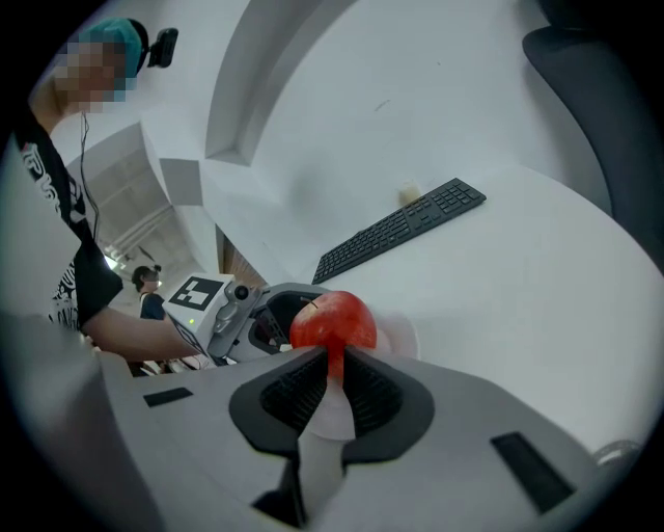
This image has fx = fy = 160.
Input: Could you estimate how far pixel <455, 237> is from the camera? I need it in cm.
Output: 20.8 cm
Input: Could you estimate how far the plate at <399, 338> is from the camera? I need it in cm.
Output: 15.8 cm
Input: Could you estimate how far pixel <275, 125> is from the camera? I need it in cm.
Output: 44.7 cm
Input: Could you estimate how far pixel <368, 169> is from the camera? I need it in cm.
Output: 42.2 cm
